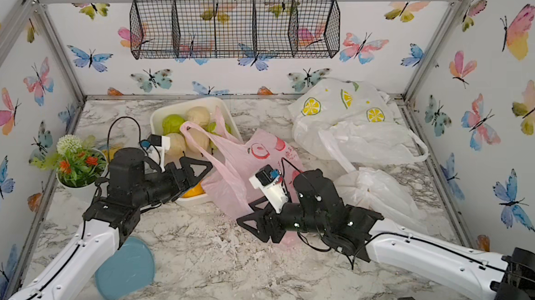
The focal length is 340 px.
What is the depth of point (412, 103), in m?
1.261
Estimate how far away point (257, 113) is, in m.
1.195
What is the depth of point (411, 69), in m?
1.179
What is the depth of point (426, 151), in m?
1.078
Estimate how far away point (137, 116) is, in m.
1.190
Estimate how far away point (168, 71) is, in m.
1.192
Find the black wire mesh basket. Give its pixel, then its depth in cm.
(303, 19), 99.5 cm
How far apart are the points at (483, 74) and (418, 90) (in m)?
0.248
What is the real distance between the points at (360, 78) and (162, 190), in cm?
83.4
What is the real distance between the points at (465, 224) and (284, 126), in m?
0.588
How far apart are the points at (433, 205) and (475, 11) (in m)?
0.544
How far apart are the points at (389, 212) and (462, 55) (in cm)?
54.7
